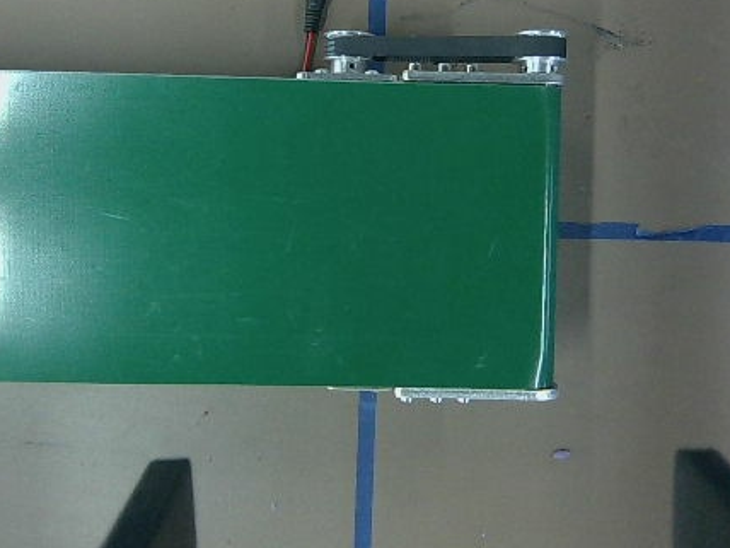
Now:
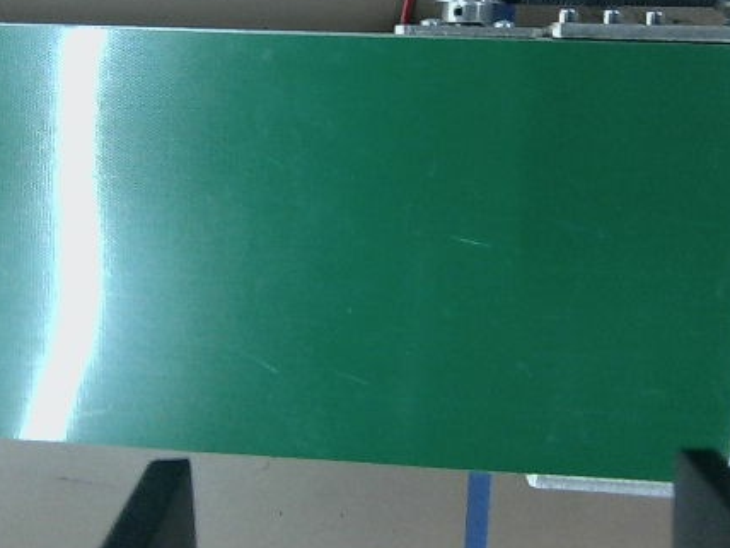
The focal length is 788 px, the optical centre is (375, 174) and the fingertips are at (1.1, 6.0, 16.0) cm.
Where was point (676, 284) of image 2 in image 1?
[493, 253]
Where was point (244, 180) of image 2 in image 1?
[176, 182]
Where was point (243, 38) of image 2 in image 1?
[178, 80]
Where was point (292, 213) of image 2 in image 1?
[212, 206]
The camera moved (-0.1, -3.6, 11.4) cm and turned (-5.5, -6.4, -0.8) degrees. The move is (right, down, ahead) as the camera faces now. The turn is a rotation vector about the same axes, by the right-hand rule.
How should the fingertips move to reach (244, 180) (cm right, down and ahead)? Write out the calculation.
In image 1: (176, 182)
Lens distortion: small
Without the rotation = (176, 182) rotated by (5.5, 6.4, 0.8) degrees = (267, 105)
Parallax in y = 105 - 180 = -75 px
Pixels from centre = 105 - 174 = -69 px
Depth = (focal length × move down - pixels from centre × move ahead) / parallax = (788 × (-3.6) - (-69) × 11.4) / (-75) = (-2836.8 - (-786.6)) / (-75) = -2050.2 / (-75) = 27.3 cm
Right of the camera = (x - centre x) × depth / focal length = (244 - 375) × 27.3 / 788 = -4.5 cm
Down from the camera = (y - centre y) × depth / focal length = (180 - 174) × 27.3 / 788 = 0.2 cm
From the fingertips = (right, down, depth) - fingertips = (-4.5, 0.2, 27.3) - (1.1, 6.0, 16.0) = (-5.6, -5.8, 11.3) cm
Between the fingers? no
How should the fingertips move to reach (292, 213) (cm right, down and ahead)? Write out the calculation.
In image 1: (212, 206)
Lens distortion: small
Without the rotation = (212, 206) rotated by (5.5, 6.4, 0.8) degrees = (302, 129)
Parallax in y = 129 - 213 = -84 px
Pixels from centre = 129 - 174 = -45 px
Depth = (focal length × move down - pixels from centre × move ahead) / parallax = (788 × (-3.6) - (-45) × 11.4) / (-84) = (-2836.8 - (-513)) / (-84) = -2323.8 / (-84) = 27.7 cm
Right of the camera = (x - centre x) × depth / focal length = (292 - 375) × 27.7 / 788 = -2.9 cm
Down from the camera = (y - centre y) × depth / focal length = (213 - 174) × 27.7 / 788 = 1.4 cm
From the fingertips = (right, down, depth) - fingertips = (-2.9, 1.4, 27.7) - (1.1, 6.0, 16.0) = (-4.0, -4.6, 11.7) cm
Between the fingers? no
